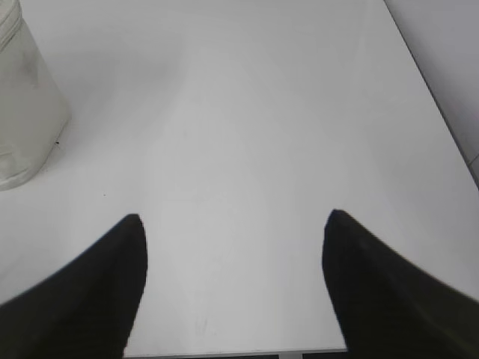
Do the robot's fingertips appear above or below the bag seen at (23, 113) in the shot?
In the shot, the robot's fingertips are below the bag seen at (23, 113).
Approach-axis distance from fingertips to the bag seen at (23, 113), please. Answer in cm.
That'd be 21.8 centimetres.
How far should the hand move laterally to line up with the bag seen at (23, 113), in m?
Should be 0.182 metres to the left.
